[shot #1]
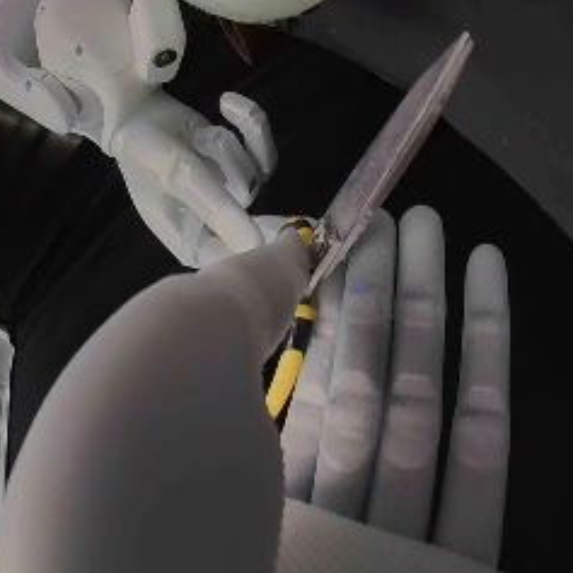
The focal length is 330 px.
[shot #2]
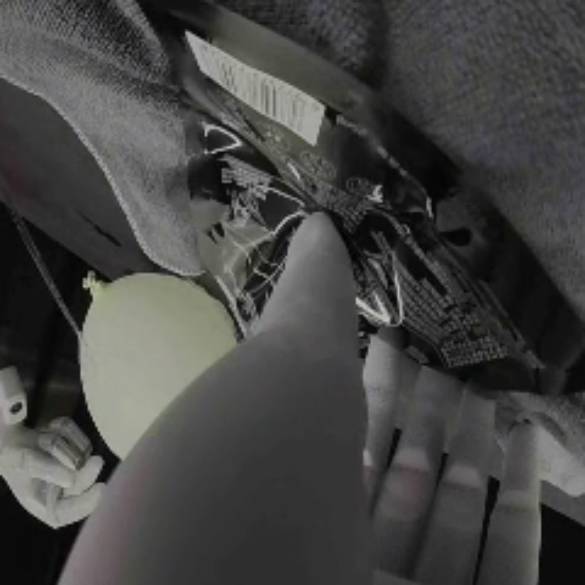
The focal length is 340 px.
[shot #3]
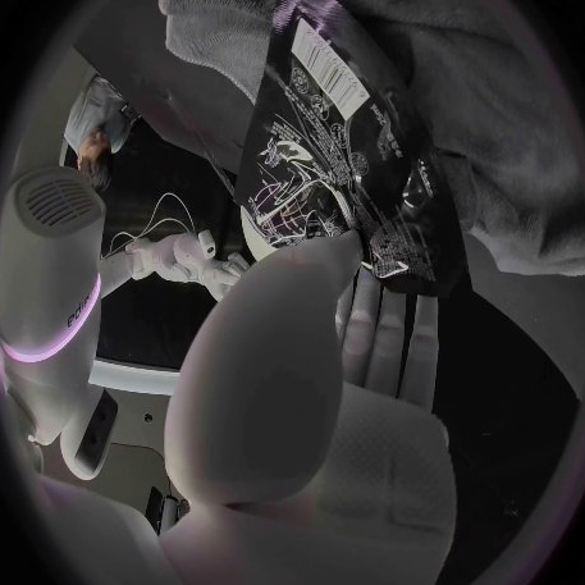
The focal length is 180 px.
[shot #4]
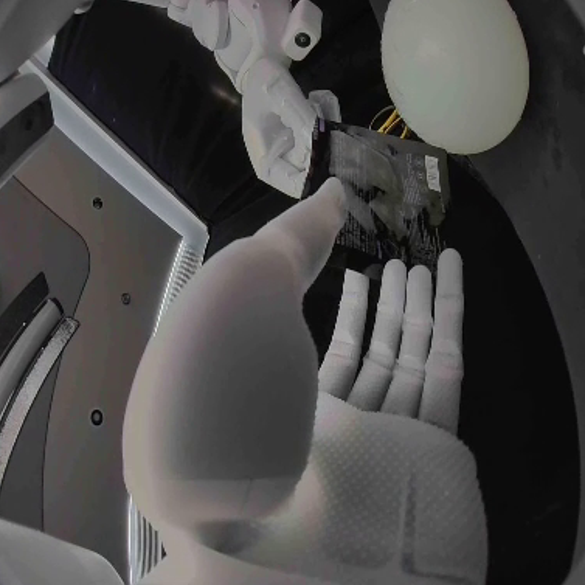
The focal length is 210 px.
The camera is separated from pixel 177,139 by 1208 millimetres.
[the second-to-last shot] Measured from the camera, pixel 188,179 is 879 millimetres away.
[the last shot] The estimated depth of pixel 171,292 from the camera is 1378 millimetres.
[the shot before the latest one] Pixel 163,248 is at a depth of 465 millimetres.
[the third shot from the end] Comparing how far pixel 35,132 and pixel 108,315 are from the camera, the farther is pixel 108,315.
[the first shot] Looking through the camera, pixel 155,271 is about 921 millimetres away.
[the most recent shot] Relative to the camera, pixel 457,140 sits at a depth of 140 millimetres.
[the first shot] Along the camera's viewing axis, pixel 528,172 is 218 millimetres out.
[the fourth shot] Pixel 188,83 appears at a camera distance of 922 millimetres.
